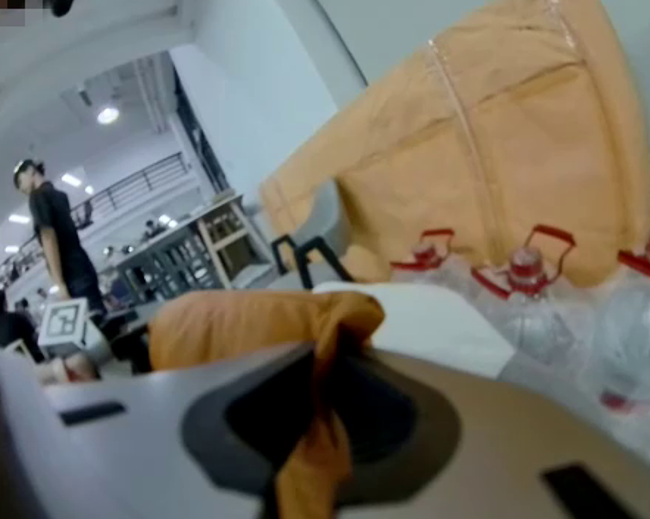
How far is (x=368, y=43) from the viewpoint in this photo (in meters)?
0.642

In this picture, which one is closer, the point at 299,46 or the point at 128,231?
the point at 299,46

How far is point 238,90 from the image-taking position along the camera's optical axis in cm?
123.4

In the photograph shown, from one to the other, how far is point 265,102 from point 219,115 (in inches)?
40.42

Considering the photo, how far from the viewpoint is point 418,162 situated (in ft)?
1.966

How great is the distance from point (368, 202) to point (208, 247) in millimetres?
1503

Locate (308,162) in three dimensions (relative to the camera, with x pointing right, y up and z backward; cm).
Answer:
(-8.4, 47.6, -101.8)

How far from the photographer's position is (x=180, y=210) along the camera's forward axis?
18.446ft

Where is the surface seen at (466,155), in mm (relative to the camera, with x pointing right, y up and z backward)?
(371, 264, -476)

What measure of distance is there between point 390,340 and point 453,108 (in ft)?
1.815

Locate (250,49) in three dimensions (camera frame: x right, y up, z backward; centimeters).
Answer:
(-42.7, 117.5, -89.0)

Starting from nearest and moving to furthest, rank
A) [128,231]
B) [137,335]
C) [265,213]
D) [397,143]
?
[137,335] → [397,143] → [265,213] → [128,231]

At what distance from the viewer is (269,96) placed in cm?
102.5

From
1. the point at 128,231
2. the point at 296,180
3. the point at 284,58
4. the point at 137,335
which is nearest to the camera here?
the point at 137,335

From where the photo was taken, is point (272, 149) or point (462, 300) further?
point (272, 149)

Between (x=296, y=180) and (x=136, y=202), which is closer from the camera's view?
(x=296, y=180)

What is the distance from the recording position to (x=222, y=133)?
6.242 ft

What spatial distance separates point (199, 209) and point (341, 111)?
1.559 meters

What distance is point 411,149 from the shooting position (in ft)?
1.941

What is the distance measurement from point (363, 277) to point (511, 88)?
1015 millimetres

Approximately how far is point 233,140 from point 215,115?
0.430 m

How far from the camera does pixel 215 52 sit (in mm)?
1168

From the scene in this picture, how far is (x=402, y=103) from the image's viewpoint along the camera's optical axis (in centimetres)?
52.1
